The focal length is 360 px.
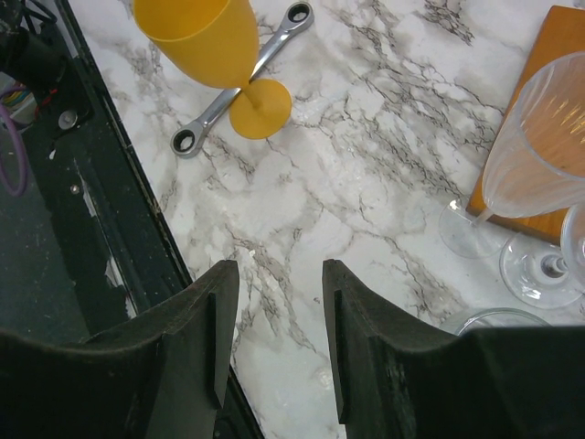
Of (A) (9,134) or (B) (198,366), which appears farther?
(A) (9,134)

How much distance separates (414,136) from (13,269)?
0.506 meters

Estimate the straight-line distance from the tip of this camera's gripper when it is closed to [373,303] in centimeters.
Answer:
6.0

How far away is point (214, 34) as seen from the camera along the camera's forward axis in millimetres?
248

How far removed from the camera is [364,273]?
34.1 centimetres

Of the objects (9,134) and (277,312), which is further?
(9,134)

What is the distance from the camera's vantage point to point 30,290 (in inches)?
17.10

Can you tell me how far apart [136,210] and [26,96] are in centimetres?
27.3

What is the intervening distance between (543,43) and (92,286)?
52.7 centimetres

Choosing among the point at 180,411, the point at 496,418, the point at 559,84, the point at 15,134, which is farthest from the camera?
the point at 15,134

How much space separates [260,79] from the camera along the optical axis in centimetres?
41.5

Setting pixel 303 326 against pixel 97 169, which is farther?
pixel 97 169

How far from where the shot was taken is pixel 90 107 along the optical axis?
0.474m

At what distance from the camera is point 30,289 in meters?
0.435

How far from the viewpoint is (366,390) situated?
0.216 feet

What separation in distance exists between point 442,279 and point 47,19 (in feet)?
2.113

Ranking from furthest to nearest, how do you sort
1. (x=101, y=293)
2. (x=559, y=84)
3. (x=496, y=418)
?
(x=101, y=293) > (x=559, y=84) > (x=496, y=418)

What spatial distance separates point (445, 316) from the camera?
1.034 ft

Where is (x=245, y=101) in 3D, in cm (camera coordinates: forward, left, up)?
(41.4, 5.7, 13.8)

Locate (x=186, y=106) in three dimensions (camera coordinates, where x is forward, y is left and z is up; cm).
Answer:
(43.8, 13.3, 14.1)

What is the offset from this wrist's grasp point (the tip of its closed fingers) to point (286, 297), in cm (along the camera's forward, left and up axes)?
(20.6, 0.2, -5.5)

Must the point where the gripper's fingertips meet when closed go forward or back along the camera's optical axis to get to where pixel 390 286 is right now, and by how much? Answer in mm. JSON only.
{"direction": "forward", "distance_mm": 183}

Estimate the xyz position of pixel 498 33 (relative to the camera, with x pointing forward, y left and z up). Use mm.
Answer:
(359, -206, 190)

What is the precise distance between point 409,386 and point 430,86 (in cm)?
37.5

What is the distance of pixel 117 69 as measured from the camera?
18.94 inches

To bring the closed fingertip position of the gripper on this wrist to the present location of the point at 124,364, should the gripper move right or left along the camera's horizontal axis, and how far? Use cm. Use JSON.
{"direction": "left", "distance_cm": 1.8}

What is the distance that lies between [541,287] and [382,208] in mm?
150
